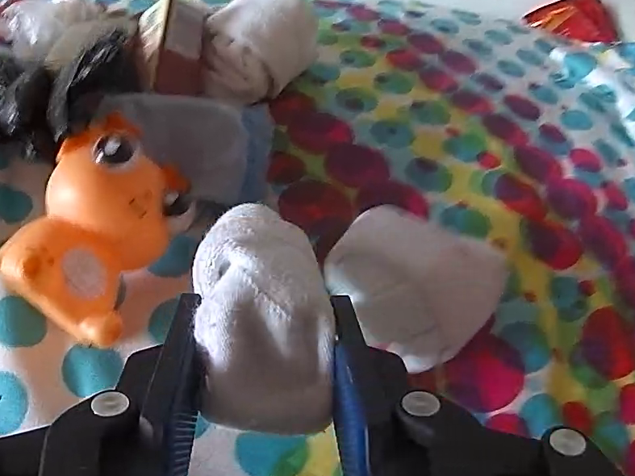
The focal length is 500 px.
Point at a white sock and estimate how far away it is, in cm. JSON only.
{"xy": [264, 319], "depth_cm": 10.3}
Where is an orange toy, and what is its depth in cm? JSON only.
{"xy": [111, 202], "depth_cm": 16.1}
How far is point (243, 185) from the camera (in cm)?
20.9
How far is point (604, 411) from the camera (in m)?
0.147
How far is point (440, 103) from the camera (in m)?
0.289
